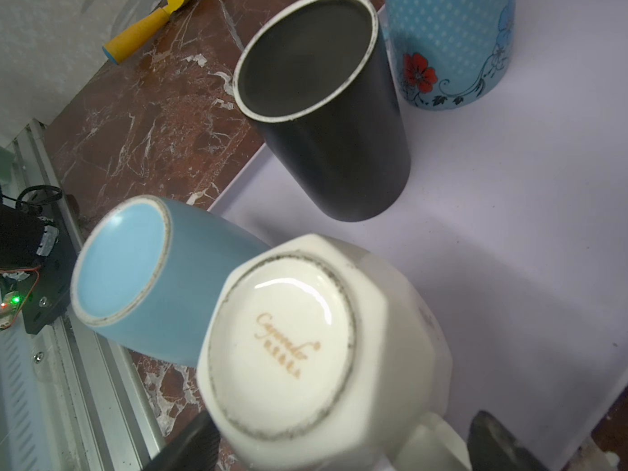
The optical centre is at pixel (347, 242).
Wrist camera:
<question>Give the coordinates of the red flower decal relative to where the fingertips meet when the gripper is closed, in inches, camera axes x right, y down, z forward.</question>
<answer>(2.2, -6.3, 4.5)</answer>
